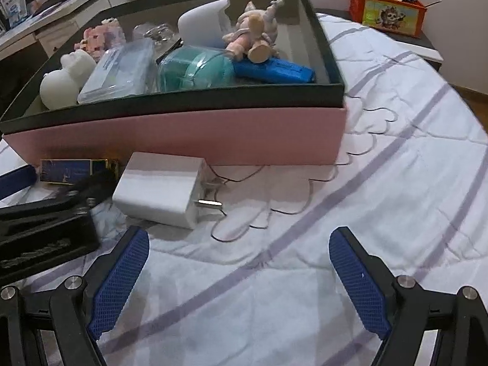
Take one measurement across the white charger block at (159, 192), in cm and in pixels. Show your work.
Real size ≈ 4.0 cm
Edges: (153, 221), (168, 155)
Size in pixels = √((168 − 153)² + (221 − 155)²) = 68 px
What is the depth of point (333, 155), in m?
0.147
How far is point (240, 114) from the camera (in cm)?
12.8
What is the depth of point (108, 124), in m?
0.142
